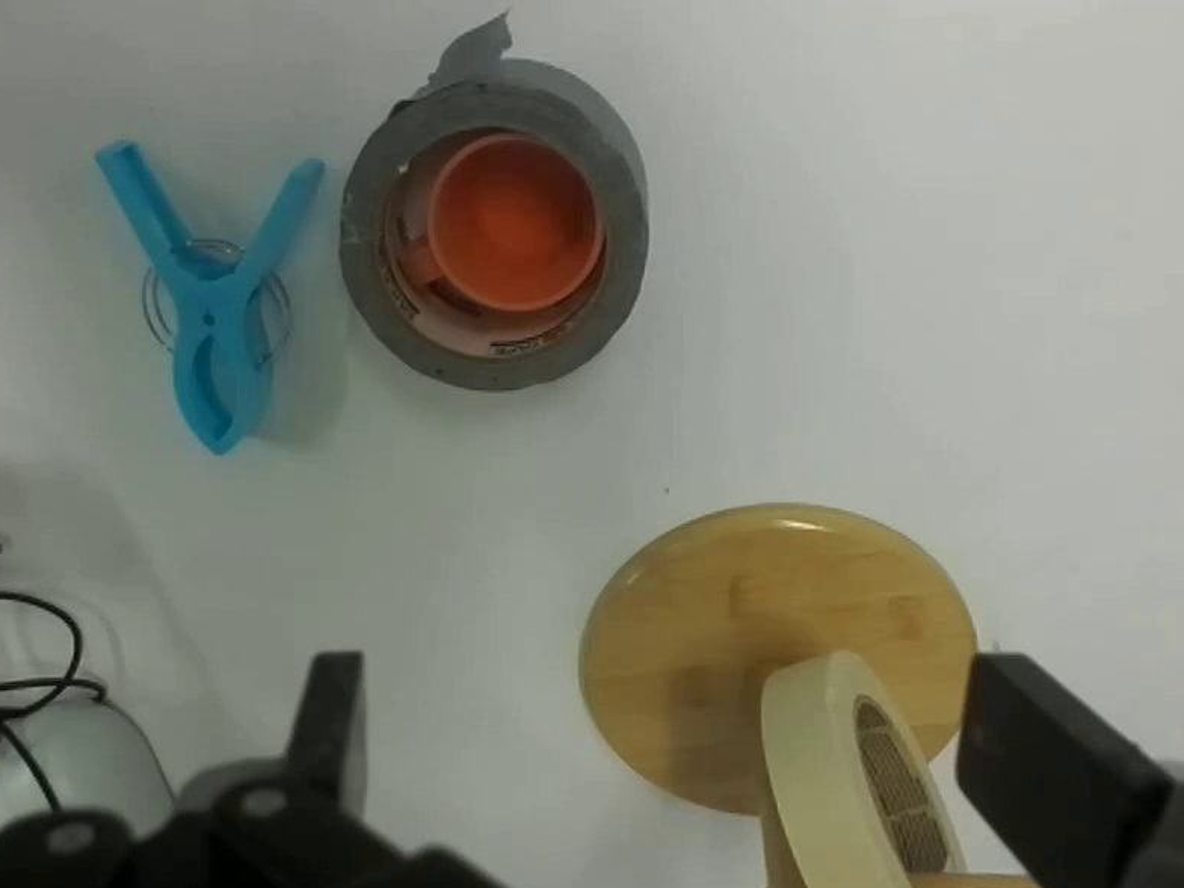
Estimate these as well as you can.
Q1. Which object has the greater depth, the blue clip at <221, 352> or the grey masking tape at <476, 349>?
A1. the blue clip

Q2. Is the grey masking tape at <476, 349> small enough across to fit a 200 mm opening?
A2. yes

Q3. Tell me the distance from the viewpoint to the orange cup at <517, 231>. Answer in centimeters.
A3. 40 cm

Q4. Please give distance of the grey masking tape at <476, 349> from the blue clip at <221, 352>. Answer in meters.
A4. 0.12 m

